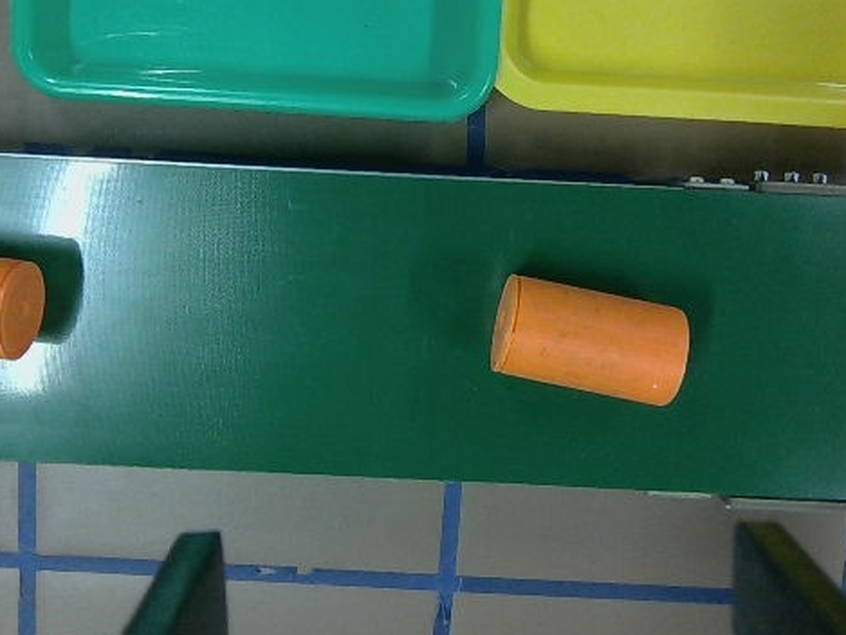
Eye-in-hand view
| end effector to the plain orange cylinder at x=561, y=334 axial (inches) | 8.8 |
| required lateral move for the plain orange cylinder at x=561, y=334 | right |
